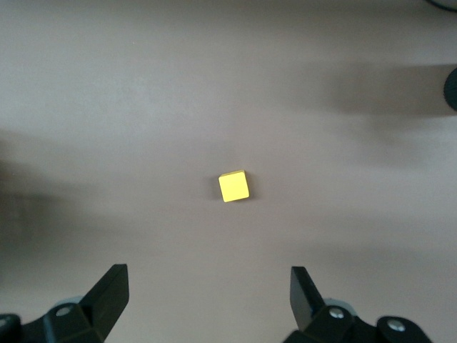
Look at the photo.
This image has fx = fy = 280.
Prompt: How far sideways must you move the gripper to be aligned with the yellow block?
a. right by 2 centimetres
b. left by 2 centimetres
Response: a. right by 2 centimetres

